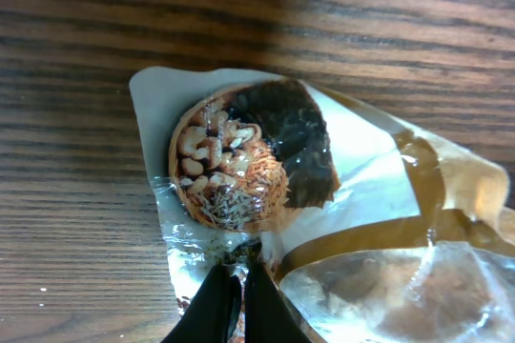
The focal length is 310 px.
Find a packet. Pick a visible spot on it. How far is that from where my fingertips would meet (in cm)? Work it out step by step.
Where the fingertips would meet: pixel (227, 282), depth ≈ 9.5 cm
Packet: pixel (289, 168), depth ≈ 7.1 cm
Forward = object depth - fingertip depth = 7.1 - 9.5 = -2.4 cm
Right of the fingertips ≈ 1.5 cm
Down from the fingertips ≈ -3.5 cm
Total distance = √(forward² + right² + down²) = √((-2.4)² + 1.5² + (-3.5)²) = 4.5 cm
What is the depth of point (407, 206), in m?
0.079
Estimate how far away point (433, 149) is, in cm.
7.0
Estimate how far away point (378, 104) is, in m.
0.062
